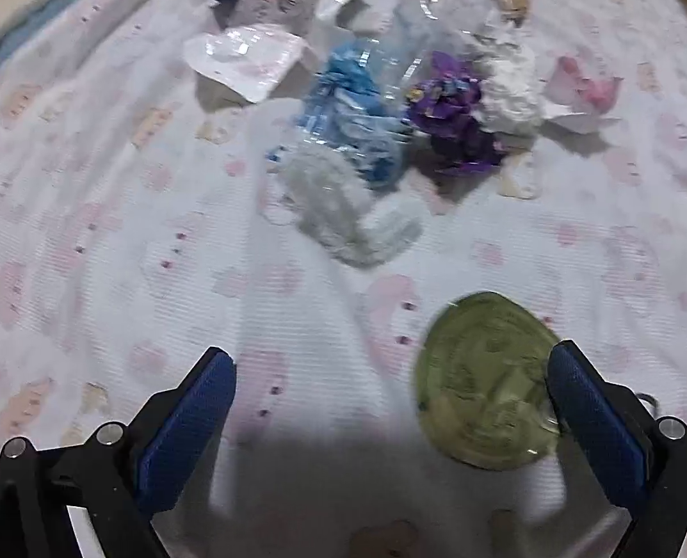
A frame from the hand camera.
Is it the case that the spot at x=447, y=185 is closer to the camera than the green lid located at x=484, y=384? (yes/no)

no

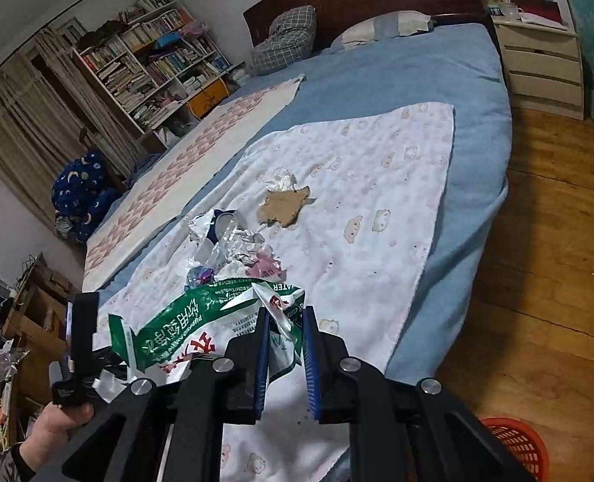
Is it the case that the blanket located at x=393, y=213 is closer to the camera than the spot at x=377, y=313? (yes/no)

no

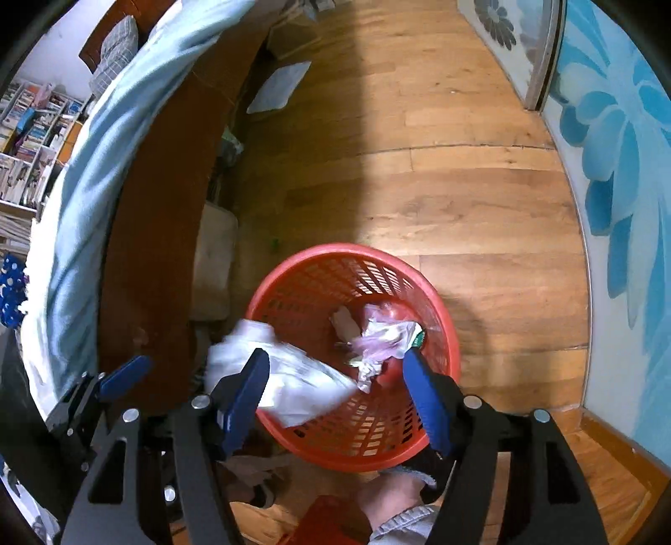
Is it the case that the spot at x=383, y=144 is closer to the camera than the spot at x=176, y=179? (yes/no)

no

